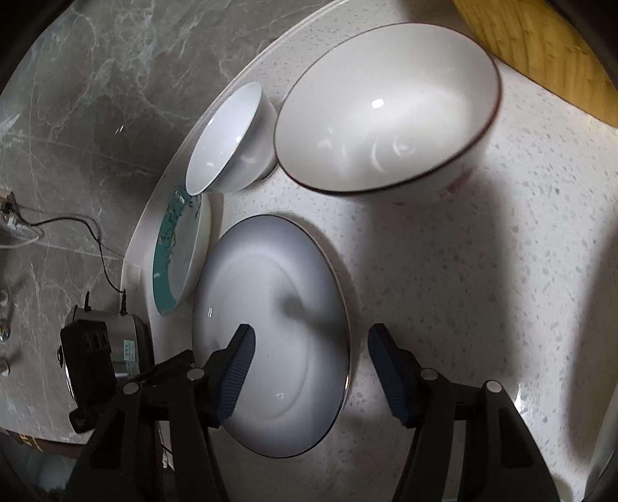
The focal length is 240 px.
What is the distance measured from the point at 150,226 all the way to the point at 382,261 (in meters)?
0.574

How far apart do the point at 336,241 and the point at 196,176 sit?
6.91 inches

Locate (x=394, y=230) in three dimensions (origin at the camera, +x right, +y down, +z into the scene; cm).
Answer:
(4.9, -2.3, 13.3)

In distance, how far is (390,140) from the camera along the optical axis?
132 mm

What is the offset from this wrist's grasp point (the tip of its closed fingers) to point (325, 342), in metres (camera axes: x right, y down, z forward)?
(0.008, 0.010, 0.016)

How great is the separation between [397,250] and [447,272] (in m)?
0.032

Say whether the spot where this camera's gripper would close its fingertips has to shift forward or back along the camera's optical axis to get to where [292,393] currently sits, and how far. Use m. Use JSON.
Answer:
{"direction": "forward", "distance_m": 0.026}

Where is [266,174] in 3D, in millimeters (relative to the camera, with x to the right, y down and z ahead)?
(-43, -94, 220)

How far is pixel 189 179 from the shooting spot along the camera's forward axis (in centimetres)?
21.7

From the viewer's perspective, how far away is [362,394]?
13.0 centimetres

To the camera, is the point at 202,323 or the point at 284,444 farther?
the point at 202,323

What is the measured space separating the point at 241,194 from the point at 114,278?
0.671 meters

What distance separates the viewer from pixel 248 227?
0.201 metres

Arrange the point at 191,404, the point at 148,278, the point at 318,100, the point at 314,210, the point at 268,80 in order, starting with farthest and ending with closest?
the point at 148,278 → the point at 268,80 → the point at 314,210 → the point at 318,100 → the point at 191,404

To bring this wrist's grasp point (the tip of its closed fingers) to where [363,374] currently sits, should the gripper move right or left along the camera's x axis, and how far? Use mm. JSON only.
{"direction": "right", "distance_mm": 31}

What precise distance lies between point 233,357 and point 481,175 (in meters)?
0.157

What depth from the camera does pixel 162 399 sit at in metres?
0.062

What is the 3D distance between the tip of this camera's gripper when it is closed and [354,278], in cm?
4.4

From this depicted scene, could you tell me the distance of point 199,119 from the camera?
0.889ft

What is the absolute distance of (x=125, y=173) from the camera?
12.49 inches

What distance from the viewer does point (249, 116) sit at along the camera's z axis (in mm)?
231

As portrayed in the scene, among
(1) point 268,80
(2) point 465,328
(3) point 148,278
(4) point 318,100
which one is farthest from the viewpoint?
(3) point 148,278

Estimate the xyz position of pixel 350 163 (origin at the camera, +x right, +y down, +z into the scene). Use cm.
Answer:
(2.6, -7.0, 14.5)

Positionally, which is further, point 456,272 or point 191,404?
point 456,272

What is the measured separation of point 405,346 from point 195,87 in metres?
0.366

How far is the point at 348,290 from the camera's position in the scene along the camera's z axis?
0.148m
